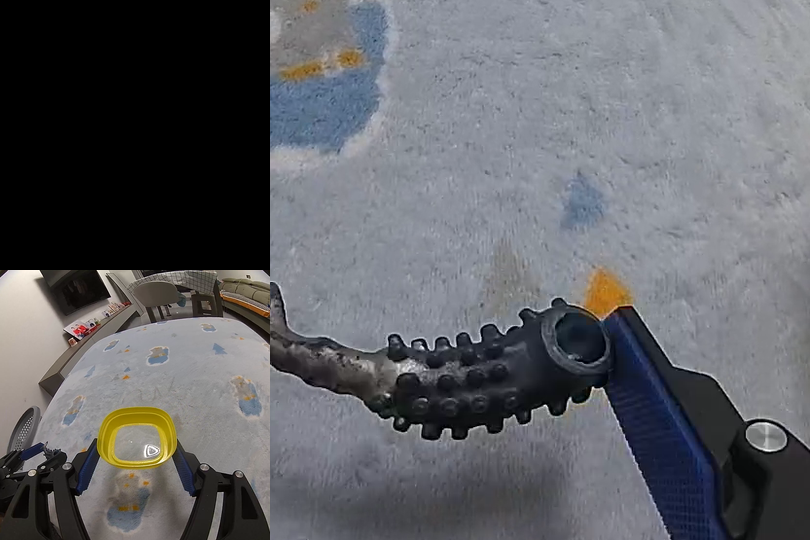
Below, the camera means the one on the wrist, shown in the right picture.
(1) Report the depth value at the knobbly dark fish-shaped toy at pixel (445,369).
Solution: The depth of the knobbly dark fish-shaped toy at pixel (445,369) is 10.7 centimeters.
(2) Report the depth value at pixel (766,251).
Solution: The depth of pixel (766,251) is 17.8 centimeters.
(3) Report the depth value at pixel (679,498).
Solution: The depth of pixel (679,498) is 8.5 centimeters.
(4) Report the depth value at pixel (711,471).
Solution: The depth of pixel (711,471) is 8.0 centimeters.
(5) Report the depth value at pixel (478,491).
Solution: The depth of pixel (478,491) is 13.6 centimeters.
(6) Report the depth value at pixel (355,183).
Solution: The depth of pixel (355,183) is 16.2 centimeters.
